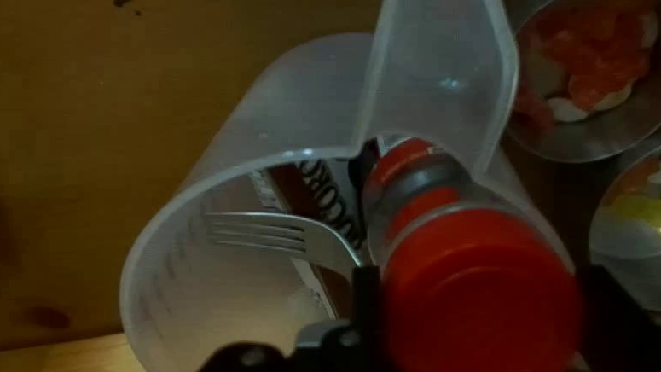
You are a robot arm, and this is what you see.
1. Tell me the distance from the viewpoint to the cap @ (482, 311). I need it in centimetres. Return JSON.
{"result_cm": 14.4}
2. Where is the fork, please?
In the clear plastic measuring cup
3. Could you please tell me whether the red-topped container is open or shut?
It is shut, with its red cap on.
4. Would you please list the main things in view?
Measuring cup, fork, red-capped container, brown packet, bowls of food, wooden surface
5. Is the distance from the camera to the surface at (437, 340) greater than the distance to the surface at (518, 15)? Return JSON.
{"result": false}
